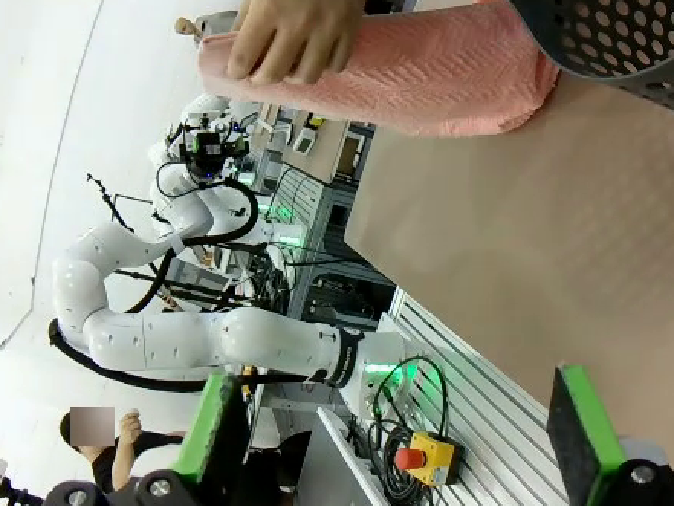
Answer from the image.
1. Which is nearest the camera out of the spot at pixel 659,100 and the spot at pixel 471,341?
The spot at pixel 659,100.
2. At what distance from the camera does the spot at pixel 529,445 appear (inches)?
About 29.0 in.
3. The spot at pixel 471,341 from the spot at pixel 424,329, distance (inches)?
About 16.6 in.
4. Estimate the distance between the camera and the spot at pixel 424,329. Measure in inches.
About 43.9 in.
